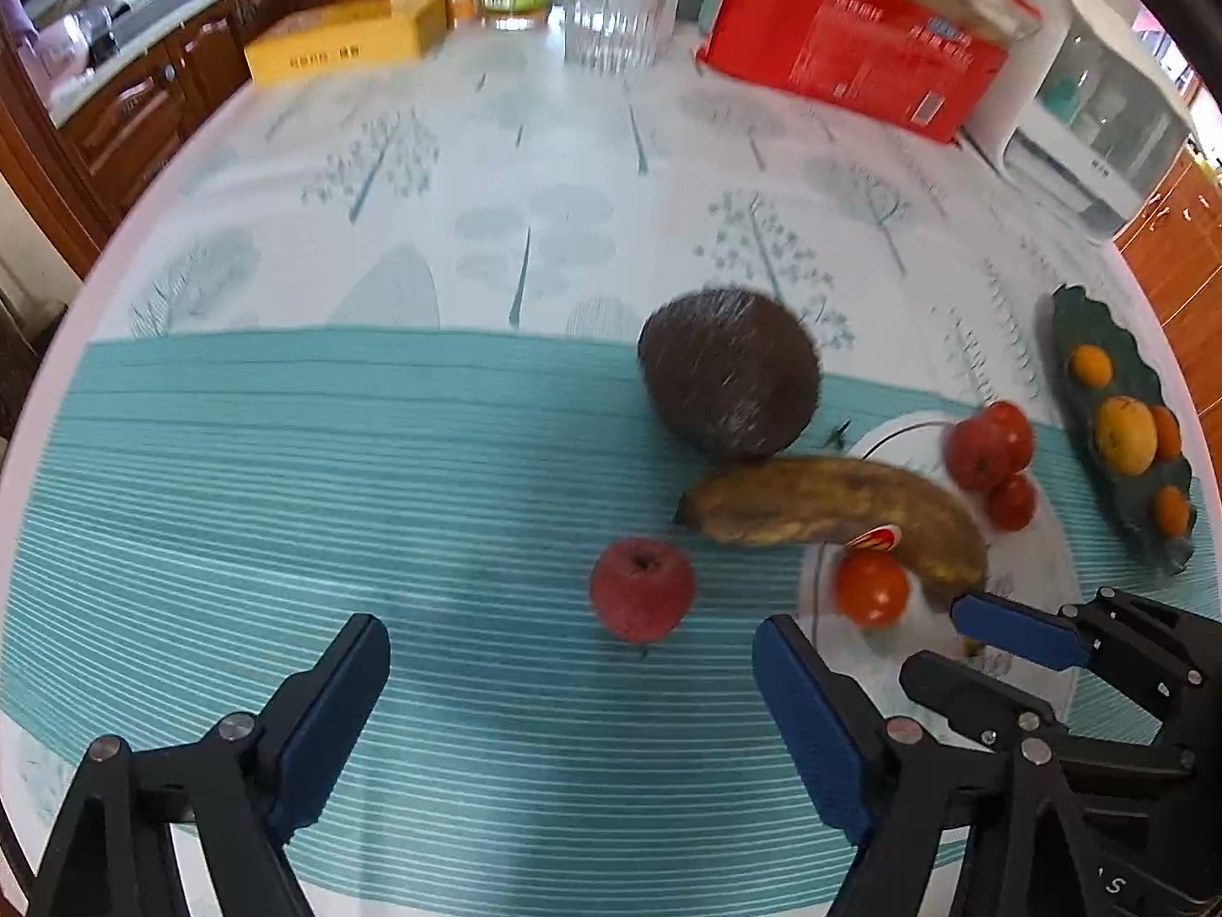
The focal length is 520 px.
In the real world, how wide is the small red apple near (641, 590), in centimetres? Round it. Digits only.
3
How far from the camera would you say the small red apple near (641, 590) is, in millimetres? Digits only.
150
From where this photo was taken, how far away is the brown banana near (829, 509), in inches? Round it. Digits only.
6
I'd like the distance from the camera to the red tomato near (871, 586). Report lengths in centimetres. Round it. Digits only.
16
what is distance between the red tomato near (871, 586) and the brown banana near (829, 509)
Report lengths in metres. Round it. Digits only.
0.03
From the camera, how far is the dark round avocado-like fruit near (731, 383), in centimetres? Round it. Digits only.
15
